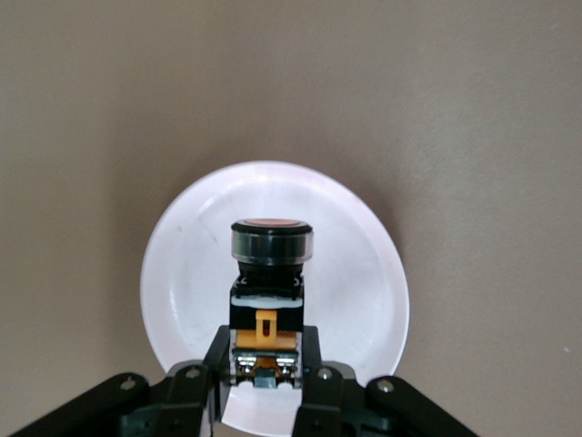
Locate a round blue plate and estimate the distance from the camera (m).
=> I don't see any round blue plate in this image.
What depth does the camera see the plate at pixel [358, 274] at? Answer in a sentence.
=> The plate at pixel [358, 274] has a depth from the camera of 0.231 metres.
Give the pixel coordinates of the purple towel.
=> I don't see the purple towel anywhere in the frame.
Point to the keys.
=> I can't tell, because I don't see any keys.
